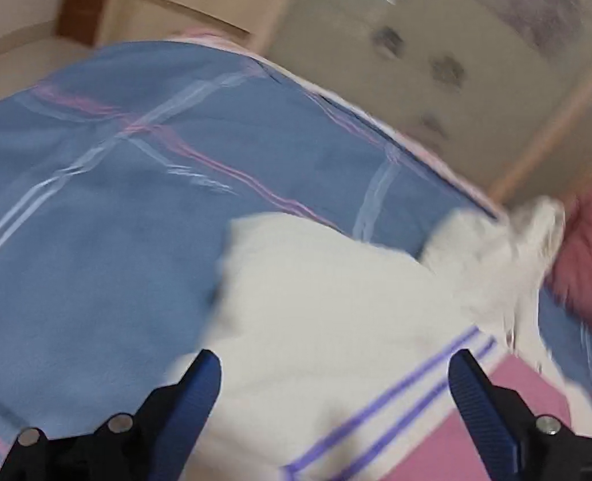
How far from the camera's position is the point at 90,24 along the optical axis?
128.7cm

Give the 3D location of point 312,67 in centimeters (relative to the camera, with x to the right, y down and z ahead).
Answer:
(3.4, -43.6, 81.7)

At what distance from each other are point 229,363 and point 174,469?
131 mm

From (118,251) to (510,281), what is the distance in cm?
40.7

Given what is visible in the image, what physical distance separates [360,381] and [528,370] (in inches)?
6.56

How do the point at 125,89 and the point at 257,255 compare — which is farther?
the point at 125,89

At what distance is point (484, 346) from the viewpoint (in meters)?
0.250

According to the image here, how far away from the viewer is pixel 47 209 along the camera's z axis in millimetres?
249

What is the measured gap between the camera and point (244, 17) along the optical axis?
2.657 feet

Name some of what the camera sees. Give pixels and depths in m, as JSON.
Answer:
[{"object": "pale wardrobe", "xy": [532, 10], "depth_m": 0.561}, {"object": "blue plaid bedspread", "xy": [45, 215], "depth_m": 0.245}]

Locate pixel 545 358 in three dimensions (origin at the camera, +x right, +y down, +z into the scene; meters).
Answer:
(0.338, 0.159, 0.374)

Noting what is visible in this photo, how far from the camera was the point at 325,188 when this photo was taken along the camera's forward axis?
458mm

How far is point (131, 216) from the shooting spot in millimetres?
290

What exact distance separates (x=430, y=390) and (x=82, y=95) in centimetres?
50.6

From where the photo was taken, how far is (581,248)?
1.995ft

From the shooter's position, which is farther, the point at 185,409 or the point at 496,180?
the point at 496,180

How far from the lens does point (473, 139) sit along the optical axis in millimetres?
812

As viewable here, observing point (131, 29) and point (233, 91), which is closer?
point (233, 91)
